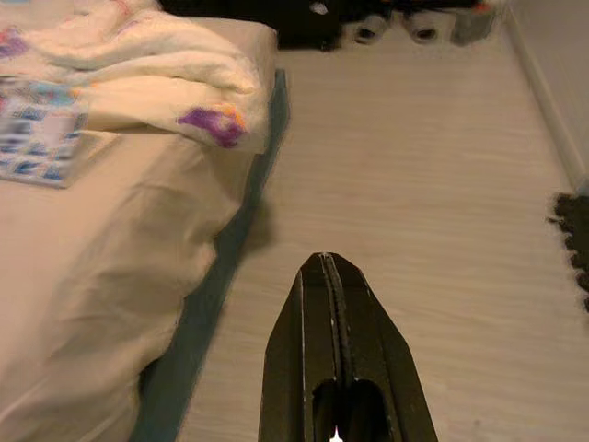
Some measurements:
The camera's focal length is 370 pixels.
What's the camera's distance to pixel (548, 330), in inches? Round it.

34 in

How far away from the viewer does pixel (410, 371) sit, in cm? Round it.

8 cm

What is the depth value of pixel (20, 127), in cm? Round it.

66 cm

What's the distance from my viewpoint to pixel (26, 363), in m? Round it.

0.44 m

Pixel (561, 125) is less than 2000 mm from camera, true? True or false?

true

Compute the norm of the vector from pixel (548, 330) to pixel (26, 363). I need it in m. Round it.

0.98 m

